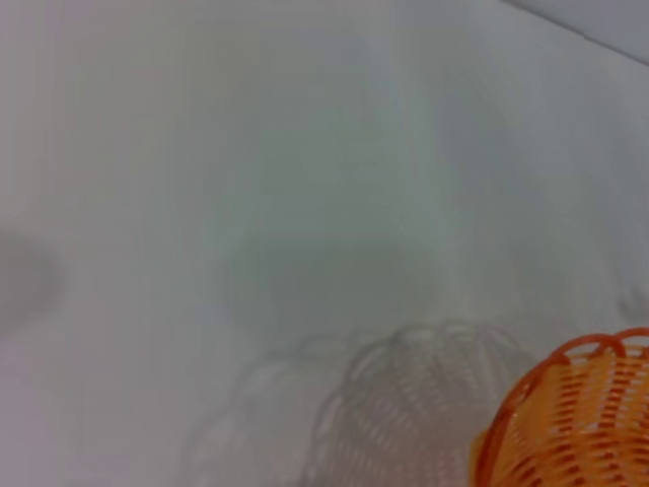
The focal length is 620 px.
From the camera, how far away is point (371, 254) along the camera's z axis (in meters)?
0.308

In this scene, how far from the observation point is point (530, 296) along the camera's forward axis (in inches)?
14.37

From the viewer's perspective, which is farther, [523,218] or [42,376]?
[523,218]

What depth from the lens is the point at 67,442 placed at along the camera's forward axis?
21.7 centimetres

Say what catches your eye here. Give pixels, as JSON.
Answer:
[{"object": "basket", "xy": [578, 427]}]

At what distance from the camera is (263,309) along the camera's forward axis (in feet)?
0.888

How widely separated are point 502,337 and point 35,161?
0.246m

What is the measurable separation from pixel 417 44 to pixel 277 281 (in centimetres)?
19.9

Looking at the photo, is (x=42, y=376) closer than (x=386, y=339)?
Yes

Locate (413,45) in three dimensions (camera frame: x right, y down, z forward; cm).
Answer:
(6.0, -12.6, 38.8)

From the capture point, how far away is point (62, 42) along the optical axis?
0.902 feet

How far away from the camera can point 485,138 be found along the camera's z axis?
39.5 cm

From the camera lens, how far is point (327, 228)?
0.978 feet

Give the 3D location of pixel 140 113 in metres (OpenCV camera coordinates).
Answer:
(-0.079, -0.060, 0.279)

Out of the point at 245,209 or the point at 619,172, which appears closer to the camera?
the point at 245,209

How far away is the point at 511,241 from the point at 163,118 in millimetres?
215

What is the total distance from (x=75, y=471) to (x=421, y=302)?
17.6 cm

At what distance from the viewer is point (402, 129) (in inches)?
13.88
